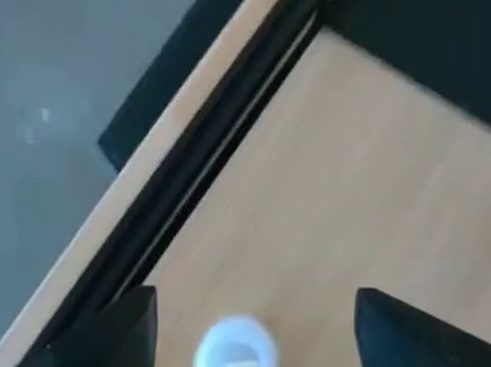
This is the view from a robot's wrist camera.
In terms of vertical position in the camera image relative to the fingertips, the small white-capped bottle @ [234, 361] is further down.
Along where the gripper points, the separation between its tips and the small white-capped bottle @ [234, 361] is 6.0 centimetres.
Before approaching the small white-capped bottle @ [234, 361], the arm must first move 0.3 centimetres to the left and 5.8 centimetres down.
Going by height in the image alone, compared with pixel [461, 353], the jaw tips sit higher.
